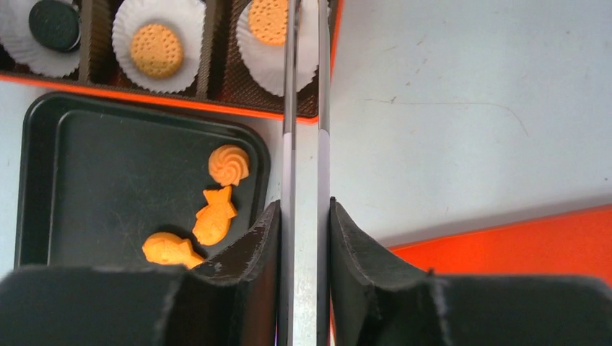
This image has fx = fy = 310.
From the camera's perspective, should a hand pushing the dark cookie located at 54,16 sideways away from the gripper start on its left or right side?
=> Right
If a bug swapped left and right in a detector, which object would it wrongly call the left one, the dark cookie located at 54,16 or the orange cookie located at 156,48?
=> The orange cookie
Which way must the camera pan, left or right, for the orange cookie located at 156,48 to arrive at the middle of the frame?
=> Left
